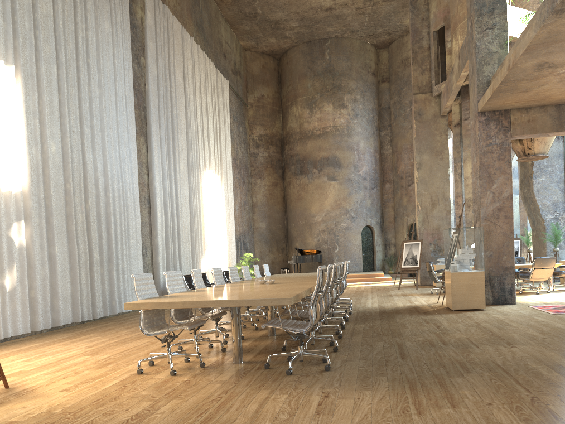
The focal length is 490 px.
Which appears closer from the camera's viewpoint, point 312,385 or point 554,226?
point 312,385

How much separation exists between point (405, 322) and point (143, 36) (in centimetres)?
1061

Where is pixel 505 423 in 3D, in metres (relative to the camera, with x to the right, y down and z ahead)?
(1.41, 1.32, 2.95)

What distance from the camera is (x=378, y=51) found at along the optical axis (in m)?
26.2

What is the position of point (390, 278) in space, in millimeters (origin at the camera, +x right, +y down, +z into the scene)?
(4587, 2805, 20704)

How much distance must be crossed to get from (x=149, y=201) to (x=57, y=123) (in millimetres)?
4167

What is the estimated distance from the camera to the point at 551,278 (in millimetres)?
12114

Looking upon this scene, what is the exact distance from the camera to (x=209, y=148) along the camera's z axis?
18172mm

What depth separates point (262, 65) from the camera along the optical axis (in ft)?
85.1

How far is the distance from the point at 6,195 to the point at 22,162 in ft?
2.48

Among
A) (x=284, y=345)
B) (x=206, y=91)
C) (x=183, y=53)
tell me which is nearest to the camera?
(x=284, y=345)

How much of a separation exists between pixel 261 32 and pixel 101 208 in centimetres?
1581

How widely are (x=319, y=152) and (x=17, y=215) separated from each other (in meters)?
17.6

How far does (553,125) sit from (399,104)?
15.5 meters

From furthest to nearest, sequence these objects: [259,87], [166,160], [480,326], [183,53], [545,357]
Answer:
1. [259,87]
2. [183,53]
3. [166,160]
4. [480,326]
5. [545,357]

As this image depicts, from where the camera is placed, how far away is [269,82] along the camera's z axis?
26.1m

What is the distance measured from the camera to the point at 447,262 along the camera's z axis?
107ft

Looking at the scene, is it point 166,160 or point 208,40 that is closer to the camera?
point 166,160

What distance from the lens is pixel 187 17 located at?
1753cm

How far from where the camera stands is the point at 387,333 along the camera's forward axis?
6.69 m

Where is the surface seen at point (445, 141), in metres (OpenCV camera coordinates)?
(5.49, -2.32, 16.94)

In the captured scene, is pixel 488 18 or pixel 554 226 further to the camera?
pixel 554 226

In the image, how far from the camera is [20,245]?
798cm
